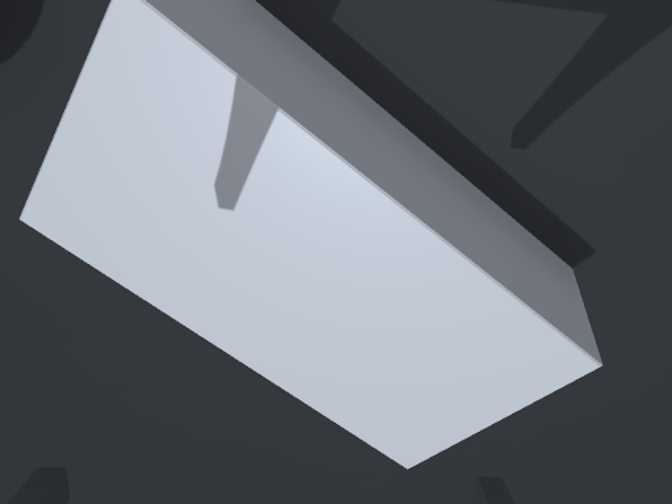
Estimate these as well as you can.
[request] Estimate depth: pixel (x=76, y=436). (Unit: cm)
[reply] 43.3
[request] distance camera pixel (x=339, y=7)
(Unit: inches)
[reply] 8.1
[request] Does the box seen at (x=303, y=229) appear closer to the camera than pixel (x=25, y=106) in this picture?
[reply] Yes.
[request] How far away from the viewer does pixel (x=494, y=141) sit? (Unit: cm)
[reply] 22.6
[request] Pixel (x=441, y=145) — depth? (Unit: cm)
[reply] 23.1
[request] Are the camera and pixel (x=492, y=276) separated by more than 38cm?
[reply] No.
